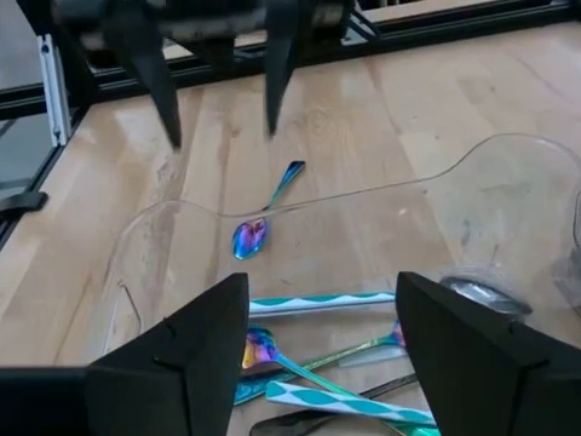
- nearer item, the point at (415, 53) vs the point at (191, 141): The point at (191, 141)
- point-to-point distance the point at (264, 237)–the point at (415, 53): 38.1 cm
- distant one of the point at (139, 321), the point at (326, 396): The point at (139, 321)
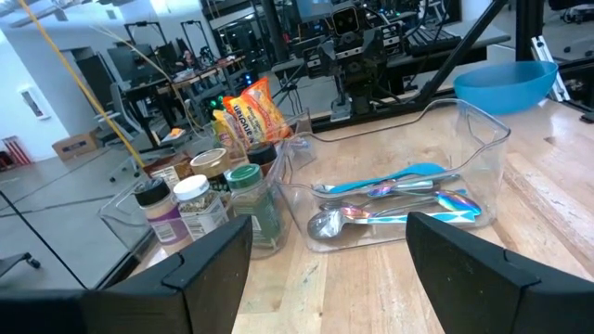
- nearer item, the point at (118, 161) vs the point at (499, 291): The point at (499, 291)
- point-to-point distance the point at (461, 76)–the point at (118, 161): 497.5 cm
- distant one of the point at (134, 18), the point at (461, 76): The point at (134, 18)
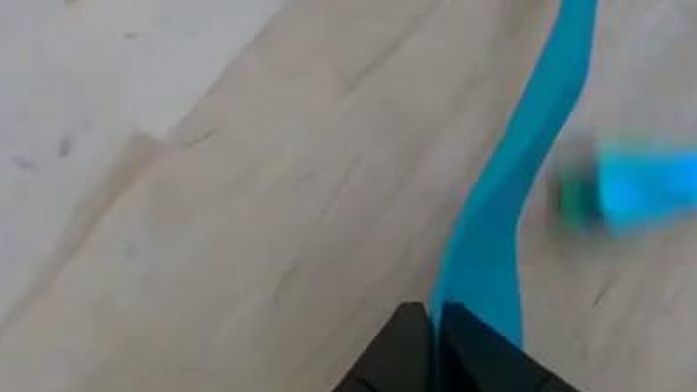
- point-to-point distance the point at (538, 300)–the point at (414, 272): 2.5 cm
